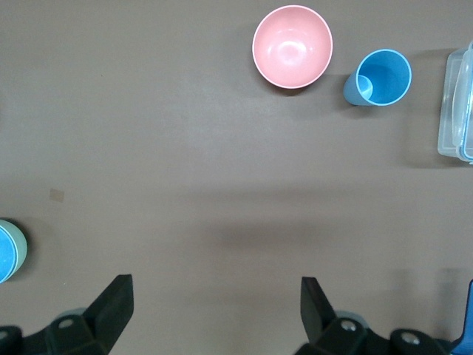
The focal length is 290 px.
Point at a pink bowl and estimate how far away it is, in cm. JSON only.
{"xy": [291, 46], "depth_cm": 51.9}
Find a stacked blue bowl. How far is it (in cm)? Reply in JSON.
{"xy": [6, 252], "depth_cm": 54.7}
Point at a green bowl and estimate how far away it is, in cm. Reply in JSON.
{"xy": [24, 250], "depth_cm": 57.2}
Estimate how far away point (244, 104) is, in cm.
54.8
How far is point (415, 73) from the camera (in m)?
0.528
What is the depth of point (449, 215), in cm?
55.8
